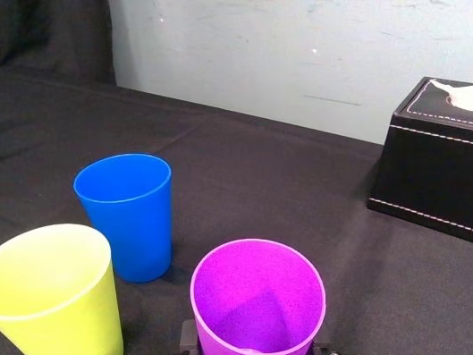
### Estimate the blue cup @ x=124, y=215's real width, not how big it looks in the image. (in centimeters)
5.4 cm.

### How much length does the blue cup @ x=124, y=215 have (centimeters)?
9.2 cm.

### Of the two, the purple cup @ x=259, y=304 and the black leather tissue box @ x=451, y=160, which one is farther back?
The black leather tissue box.

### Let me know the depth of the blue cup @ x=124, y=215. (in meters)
0.221 m.

